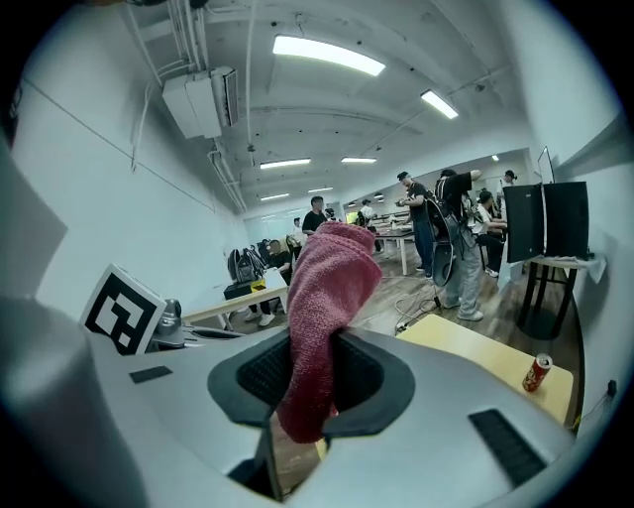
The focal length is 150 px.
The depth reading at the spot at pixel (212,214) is 2.91 meters.
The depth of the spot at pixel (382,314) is 1.67 meters.
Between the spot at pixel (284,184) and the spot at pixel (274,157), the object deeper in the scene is the spot at pixel (284,184).
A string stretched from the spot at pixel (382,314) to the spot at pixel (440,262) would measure 0.90 meters.
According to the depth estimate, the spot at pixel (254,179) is 5.14 meters from the camera.
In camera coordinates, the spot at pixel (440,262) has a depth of 1.36 meters.
